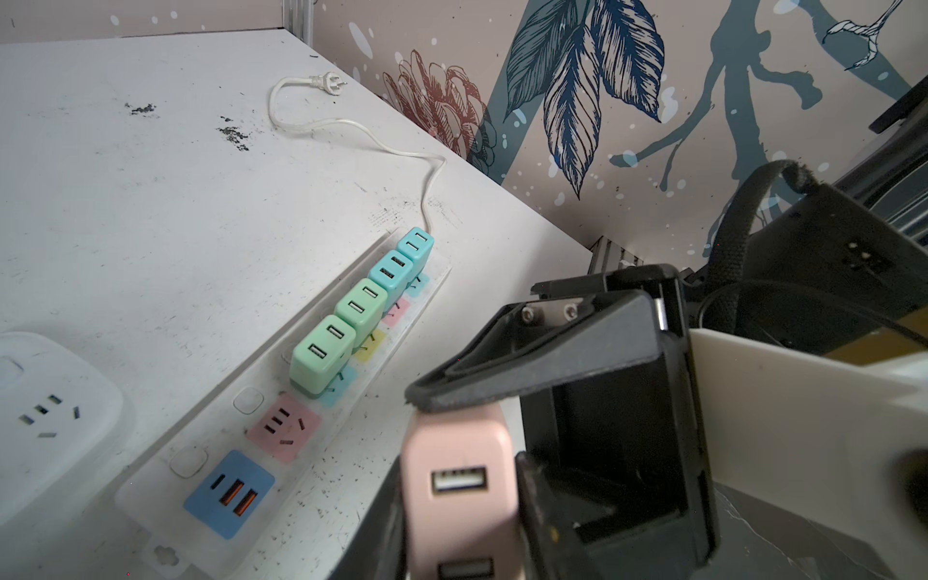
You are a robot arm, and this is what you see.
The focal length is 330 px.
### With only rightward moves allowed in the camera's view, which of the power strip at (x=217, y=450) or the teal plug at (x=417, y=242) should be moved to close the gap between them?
the power strip

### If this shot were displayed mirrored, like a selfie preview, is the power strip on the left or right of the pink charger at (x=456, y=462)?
right

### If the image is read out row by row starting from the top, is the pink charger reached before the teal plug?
no

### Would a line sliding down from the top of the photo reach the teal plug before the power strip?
yes

